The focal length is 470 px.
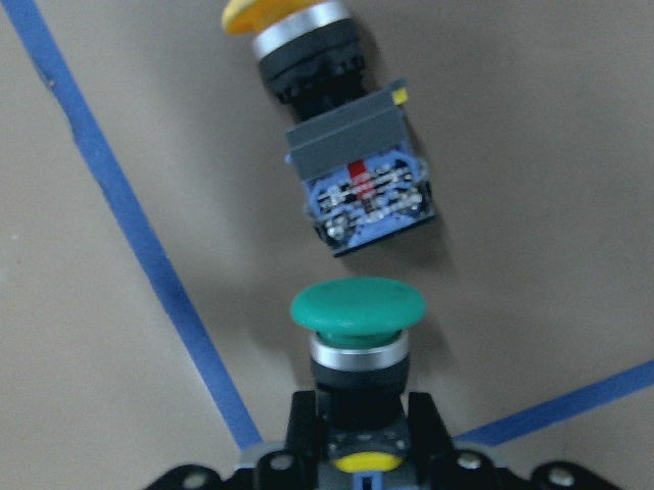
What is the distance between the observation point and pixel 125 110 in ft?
0.521

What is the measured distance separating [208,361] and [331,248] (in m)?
0.073

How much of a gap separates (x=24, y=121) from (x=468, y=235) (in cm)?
15.7

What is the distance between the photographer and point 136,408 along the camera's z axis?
0.181 metres

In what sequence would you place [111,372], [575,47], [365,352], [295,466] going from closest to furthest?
[295,466] → [365,352] → [575,47] → [111,372]

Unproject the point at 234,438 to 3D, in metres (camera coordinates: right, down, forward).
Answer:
(-0.038, 0.075, 0.183)

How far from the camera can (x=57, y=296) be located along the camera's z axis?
17.3 centimetres

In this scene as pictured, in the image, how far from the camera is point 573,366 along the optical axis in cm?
17.7

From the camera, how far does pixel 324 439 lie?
134 millimetres

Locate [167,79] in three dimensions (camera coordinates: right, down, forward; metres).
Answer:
(-0.054, -0.055, 0.156)

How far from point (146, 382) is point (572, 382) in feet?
0.528

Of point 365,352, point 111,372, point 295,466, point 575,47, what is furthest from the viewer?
point 111,372

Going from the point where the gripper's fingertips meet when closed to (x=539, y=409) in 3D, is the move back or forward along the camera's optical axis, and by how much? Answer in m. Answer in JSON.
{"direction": "forward", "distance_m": 0.020}

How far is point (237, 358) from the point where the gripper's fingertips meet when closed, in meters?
0.052

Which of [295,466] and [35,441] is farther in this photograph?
[35,441]

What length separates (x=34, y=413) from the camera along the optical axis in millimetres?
183

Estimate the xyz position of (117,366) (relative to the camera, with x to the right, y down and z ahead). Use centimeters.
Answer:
(-8.1, 4.6, 17.8)

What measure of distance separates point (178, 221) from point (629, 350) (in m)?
0.172

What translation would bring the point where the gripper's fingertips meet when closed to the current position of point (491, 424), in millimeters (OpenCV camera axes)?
(49, 11, 21)

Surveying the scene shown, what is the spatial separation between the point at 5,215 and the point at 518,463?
0.213 metres

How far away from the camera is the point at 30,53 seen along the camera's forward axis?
155mm

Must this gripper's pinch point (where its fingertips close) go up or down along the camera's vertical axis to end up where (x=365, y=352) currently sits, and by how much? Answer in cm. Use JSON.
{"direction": "up", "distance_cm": 2.8}

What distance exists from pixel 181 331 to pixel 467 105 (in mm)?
129

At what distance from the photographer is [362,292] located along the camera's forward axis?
0.145m

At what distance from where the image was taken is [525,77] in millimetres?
156

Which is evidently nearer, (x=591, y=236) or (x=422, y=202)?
(x=422, y=202)

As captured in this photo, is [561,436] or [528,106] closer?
[528,106]
